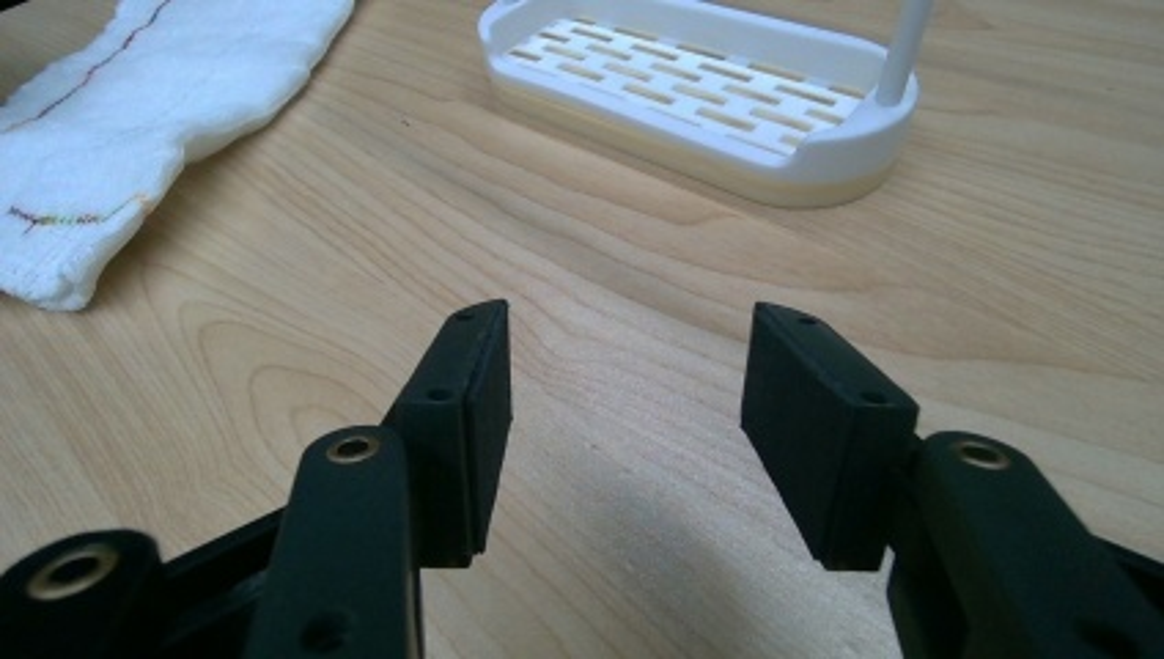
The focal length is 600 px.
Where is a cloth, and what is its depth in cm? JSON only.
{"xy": [152, 94], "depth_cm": 25.9}
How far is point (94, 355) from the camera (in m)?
0.179
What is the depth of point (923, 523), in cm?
6.7
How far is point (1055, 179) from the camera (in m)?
0.185
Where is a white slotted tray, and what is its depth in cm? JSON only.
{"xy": [808, 157], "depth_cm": 17.3}
